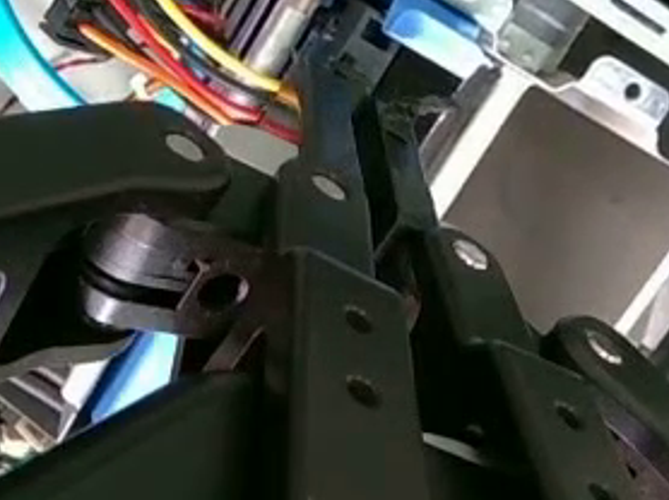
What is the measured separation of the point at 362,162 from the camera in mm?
149

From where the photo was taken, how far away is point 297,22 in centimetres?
17.0

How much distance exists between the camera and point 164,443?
0.078 metres

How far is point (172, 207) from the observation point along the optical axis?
0.346ft

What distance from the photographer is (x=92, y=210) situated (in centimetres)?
9.7

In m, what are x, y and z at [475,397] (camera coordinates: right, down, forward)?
(0.015, 0.015, 0.103)

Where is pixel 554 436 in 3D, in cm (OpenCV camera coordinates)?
(2.0, 1.7, 9.1)

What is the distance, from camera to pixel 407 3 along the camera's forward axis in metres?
0.156

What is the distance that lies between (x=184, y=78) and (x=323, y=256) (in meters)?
0.082

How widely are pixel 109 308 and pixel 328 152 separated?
1.54 inches

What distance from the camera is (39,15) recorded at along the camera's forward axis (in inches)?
11.67

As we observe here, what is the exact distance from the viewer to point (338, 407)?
81mm

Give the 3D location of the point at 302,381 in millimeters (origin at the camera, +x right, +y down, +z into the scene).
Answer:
(-3, 11, 82)

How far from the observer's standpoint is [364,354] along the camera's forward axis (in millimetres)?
90

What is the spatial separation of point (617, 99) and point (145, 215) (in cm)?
10.0
